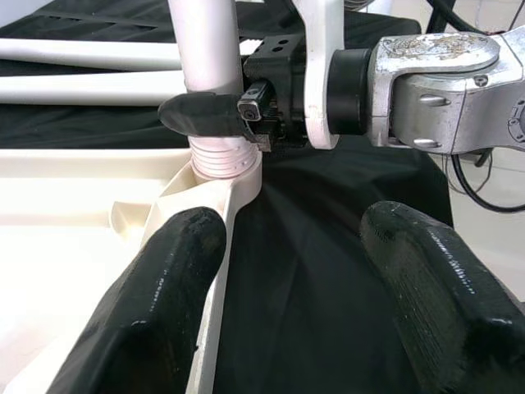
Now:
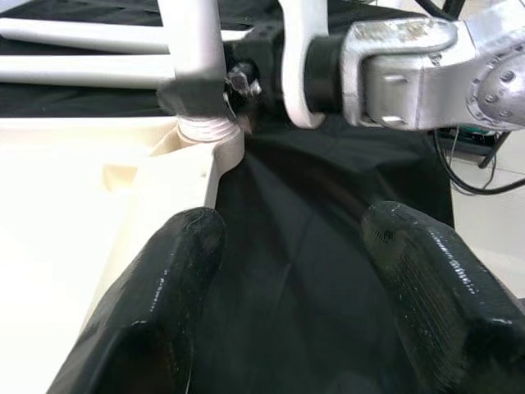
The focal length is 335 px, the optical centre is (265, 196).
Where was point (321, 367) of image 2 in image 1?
[307, 379]
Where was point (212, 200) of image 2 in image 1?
hidden
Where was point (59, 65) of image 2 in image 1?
[51, 86]
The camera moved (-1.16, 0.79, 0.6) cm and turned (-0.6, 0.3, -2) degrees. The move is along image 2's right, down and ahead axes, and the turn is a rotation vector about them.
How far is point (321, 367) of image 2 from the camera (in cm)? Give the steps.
Match in image 1: (307, 379)
Lens distortion: small
Corrected for the turn = (307, 379) rotated by (0.6, -0.3, 2) degrees = (299, 376)
Parallax in x = 299 - 321 = -22 px
Pixels from centre = 299 - 265 = 34 px
Depth = (focal length * move right - pixels from centre * move ahead) / parallax = (335 * (-1.16) - 34 * 0.6) / (-22) = (-388.6 - 20.4) / (-22) = -409 / (-22) = 18.6 cm
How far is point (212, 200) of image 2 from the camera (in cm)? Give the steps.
Match in image 1: hidden, so can't triangulate
Estimated depth ≈ 23.3 cm
